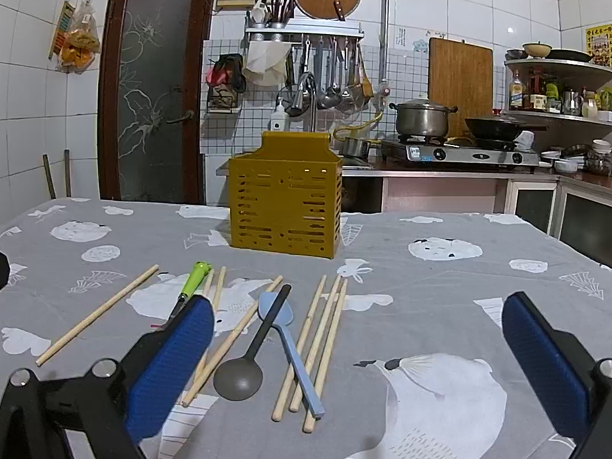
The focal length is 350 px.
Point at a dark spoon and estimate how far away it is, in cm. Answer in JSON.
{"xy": [247, 365], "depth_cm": 23.0}
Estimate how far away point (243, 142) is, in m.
1.699
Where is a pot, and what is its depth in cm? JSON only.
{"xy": [420, 118], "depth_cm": 148.6}
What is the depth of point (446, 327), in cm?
30.1
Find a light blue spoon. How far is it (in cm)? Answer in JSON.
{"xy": [293, 348], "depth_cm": 25.0}
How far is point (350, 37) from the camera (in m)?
1.648
